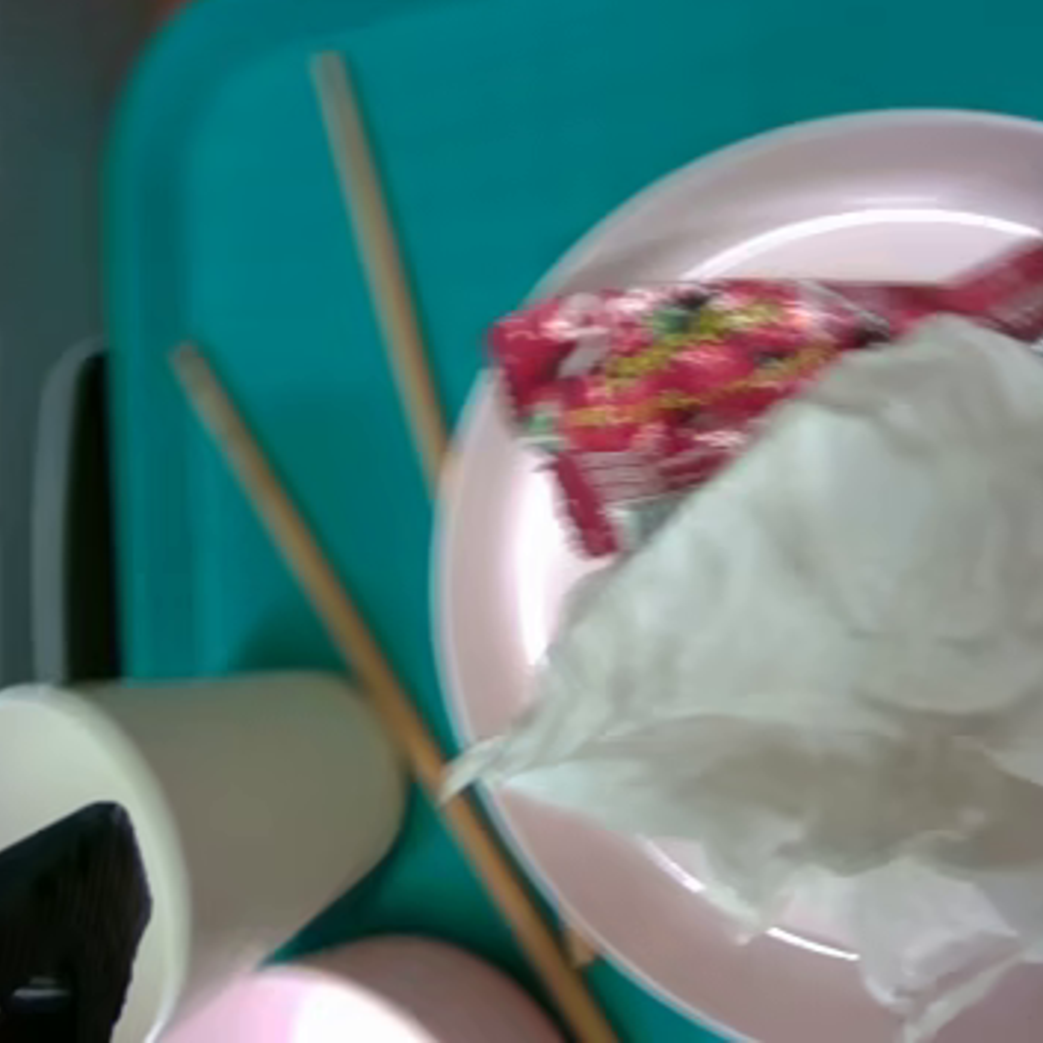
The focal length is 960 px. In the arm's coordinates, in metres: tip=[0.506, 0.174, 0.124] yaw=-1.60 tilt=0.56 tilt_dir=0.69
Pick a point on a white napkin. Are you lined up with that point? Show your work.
White napkin: at (778, 689)
Spot straight below the gripper: (775, 698)
Error right in the image: about 0.000 m
Error up in the image: about 0.001 m
Image right, in the arm's axes = (cos(yaw), sin(yaw)) = (cos(-1.60), sin(-1.60)) = (-0.029, -1.000)
Image up, in the arm's axes = (-sin(yaw), cos(yaw)) = (1.000, -0.029)
Move = error right * image right + error up * image up = 0.000 * (-0.029, -1.000) + 0.001 * (1.000, -0.029) = (0.001, 0.000) m
Goal = tip + move = (0.506, 0.174) + (0.001, 0.000) = (0.507, 0.174) m
Length of the move = sqrt(0.001^2 + 0.000^2) = 0.001 m
Lined up (within 0.02 m)? 0.001 < 0.02, so yes
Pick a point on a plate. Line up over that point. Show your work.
Plate: at (884, 196)
Spot straight below the gripper: (775, 698)
Error right in the image: about 0.015 m
Error up in the image: about 0.094 m
Image right, in the arm's axes = (cos(yaw), sin(yaw)) = (cos(-1.60), sin(-1.60)) = (-0.029, -1.000)
Image up, in the arm's axes = (-sin(yaw), cos(yaw)) = (1.000, -0.029)
Move = error right * image right + error up * image up = 0.015 * (-0.029, -1.000) + 0.094 * (1.000, -0.029) = (0.094, -0.018) m
Goal = tip + move = (0.506, 0.174) + (0.094, -0.018) = (0.600, 0.156) m
Length of the move = sqrt(0.094^2 + (-0.018)^2) = 0.096 m
Already lined up (within 0.02 m)? 0.096 >= 0.02, so no
